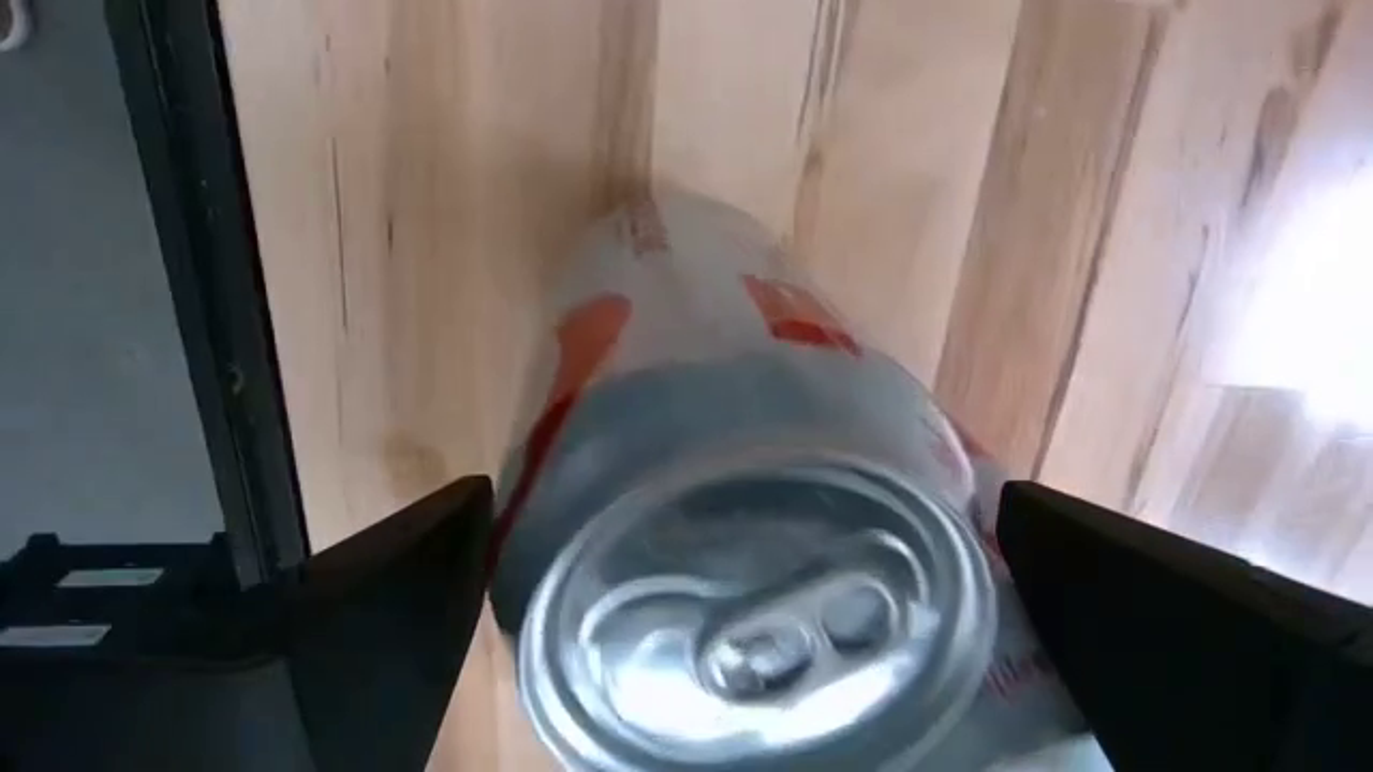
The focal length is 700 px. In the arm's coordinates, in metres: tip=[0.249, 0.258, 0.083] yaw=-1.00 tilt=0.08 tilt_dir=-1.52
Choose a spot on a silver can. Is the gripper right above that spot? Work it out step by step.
Silver can: at (751, 601)
Going straight down, the gripper lands at: (769, 505)
Offset right in the picture ≈ -0.007 m
Offset up in the picture ≈ 0.004 m
Picture right, in the arm's axes = (cos(yaw), sin(yaw)) = (cos(-1.00), sin(-1.00)) = (0.540, -0.841)
Picture up, in the arm's axes = (-sin(yaw), cos(yaw)) = (0.841, 0.540)
Move = offset right * picture right + offset up * picture up = -0.007 * (0.540, -0.841) + 0.004 * (0.841, 0.540) = (0.000, 0.008) m
New position = tip + move = (0.249, 0.258) + (0.000, 0.008) = (0.249, 0.266) m
Distance to move = sqrt(0.000^2 + 0.008^2) = 0.008 m
Lined up (within 0.02 m)? 0.008 < 0.02, so yes
